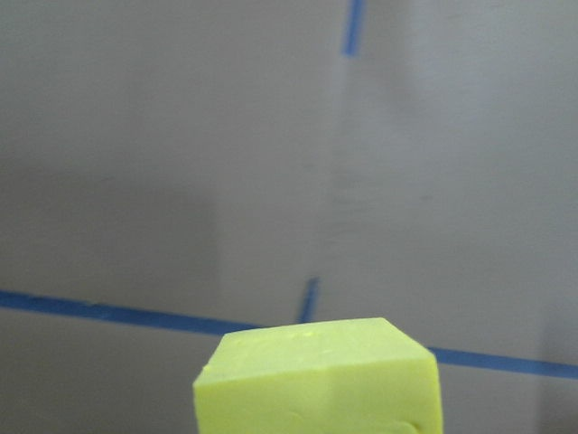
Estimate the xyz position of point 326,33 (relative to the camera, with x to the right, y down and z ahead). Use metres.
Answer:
(0.026, -0.130, 0.294)

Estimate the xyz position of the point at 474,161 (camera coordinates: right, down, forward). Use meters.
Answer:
(0.133, -0.042, 0.302)

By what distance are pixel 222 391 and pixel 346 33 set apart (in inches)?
10.44

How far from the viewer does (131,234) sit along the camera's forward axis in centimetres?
25.2

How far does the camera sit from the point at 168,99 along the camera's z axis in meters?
0.27

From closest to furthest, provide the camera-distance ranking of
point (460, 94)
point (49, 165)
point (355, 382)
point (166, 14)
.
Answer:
1. point (355, 382)
2. point (49, 165)
3. point (166, 14)
4. point (460, 94)

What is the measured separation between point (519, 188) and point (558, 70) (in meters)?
0.10

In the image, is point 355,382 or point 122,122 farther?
point 122,122

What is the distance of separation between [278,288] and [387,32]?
0.20 metres

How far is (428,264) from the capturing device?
284 mm

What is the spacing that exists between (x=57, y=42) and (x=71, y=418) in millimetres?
223

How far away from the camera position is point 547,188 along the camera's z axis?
310 millimetres

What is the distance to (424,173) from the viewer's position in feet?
0.96

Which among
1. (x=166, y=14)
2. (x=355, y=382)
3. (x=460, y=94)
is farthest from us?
(x=460, y=94)

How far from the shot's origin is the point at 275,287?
0.864ft

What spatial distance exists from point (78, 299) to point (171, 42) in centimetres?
17.0

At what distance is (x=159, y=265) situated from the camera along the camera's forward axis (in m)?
0.25

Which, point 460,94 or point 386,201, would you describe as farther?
point 460,94

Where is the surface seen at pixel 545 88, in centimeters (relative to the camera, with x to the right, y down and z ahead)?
(19.6, -10.1, 32.1)

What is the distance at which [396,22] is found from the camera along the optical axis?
30.5 centimetres

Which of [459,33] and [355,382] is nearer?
[355,382]

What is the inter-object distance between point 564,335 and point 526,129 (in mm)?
151

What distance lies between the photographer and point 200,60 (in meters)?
0.27
